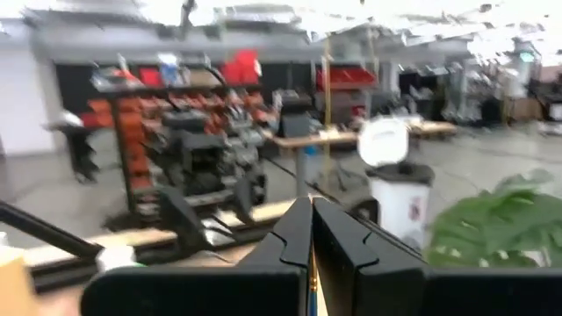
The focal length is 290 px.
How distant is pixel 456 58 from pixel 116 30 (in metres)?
5.48

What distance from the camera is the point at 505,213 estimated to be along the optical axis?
0.24 metres

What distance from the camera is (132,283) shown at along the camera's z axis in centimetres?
3.5

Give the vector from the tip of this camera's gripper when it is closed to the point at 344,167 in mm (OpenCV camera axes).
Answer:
(829, 91, 3733)

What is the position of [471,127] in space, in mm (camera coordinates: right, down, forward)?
(3430, -569, 5099)

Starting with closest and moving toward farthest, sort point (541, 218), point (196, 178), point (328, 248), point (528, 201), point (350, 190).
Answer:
point (328, 248) → point (541, 218) → point (528, 201) → point (196, 178) → point (350, 190)

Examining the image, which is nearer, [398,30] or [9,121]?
[9,121]

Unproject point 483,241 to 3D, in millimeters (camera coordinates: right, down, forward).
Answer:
(178, 73, 250)

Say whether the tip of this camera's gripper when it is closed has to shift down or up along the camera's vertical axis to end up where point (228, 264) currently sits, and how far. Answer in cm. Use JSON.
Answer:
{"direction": "down", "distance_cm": 17.8}

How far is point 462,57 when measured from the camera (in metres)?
4.87

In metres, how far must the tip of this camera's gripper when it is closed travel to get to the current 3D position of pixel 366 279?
0.06

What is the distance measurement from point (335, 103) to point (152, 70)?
6.516 feet

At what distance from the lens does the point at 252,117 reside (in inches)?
86.88

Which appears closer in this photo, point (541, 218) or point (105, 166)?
point (541, 218)

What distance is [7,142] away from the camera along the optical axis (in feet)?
12.68

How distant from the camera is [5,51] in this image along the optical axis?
369.6cm

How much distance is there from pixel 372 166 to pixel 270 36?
11.185ft

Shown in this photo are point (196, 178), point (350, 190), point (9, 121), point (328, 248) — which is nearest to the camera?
point (328, 248)

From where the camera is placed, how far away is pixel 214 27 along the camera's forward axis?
4.42 m

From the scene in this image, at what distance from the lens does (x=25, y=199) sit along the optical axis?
295.0 centimetres

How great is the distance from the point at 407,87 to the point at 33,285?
549.3 cm

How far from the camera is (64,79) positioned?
383.2cm

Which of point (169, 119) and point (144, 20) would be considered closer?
point (169, 119)

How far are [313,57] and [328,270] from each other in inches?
204.02

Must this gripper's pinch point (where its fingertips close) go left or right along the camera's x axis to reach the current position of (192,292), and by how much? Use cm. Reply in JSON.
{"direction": "left", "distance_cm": 2.2}

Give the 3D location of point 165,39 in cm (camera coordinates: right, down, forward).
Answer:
(-176.4, -181.1, 425.3)

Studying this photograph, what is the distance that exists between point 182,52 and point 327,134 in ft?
10.04
